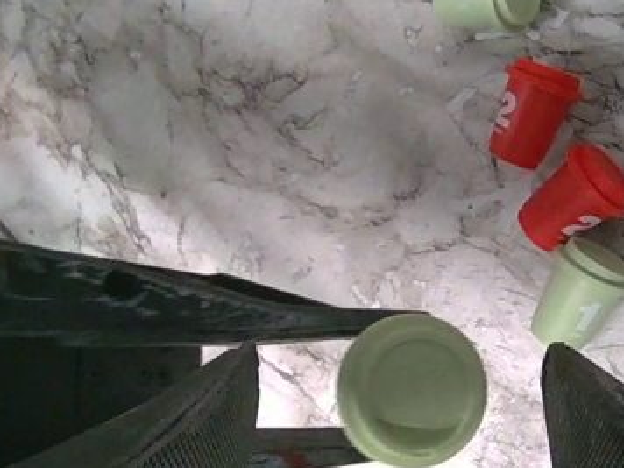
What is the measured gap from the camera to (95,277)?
0.163 meters

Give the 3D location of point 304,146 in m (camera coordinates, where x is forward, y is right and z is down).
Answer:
(0.402, -0.003, -0.049)

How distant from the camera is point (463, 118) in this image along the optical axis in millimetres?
340

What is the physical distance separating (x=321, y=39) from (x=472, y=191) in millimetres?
133

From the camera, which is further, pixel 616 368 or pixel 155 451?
pixel 616 368

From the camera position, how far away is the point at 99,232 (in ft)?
1.683

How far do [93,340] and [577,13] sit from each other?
10.11 inches

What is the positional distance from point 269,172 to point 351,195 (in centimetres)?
6.2

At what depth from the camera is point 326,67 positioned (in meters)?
0.397

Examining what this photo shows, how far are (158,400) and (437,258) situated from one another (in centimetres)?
24.6

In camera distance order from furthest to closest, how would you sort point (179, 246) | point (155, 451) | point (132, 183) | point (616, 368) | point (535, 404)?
point (132, 183), point (179, 246), point (535, 404), point (616, 368), point (155, 451)

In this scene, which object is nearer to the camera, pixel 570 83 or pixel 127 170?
pixel 570 83

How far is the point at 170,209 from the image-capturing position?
467mm

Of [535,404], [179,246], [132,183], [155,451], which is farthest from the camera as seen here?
[132,183]

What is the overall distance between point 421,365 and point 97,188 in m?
0.403

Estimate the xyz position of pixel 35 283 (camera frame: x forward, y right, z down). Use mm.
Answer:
(157, -59, 11)

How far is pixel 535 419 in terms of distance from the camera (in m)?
0.301

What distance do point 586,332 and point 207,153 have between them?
0.269 meters

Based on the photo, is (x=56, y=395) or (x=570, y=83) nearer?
(x=56, y=395)

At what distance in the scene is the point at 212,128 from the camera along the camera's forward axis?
0.449 m

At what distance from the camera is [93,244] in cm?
51.5

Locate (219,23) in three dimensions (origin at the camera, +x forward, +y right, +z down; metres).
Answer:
(0.453, -0.056, -0.131)

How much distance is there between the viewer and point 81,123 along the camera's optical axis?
0.536 metres
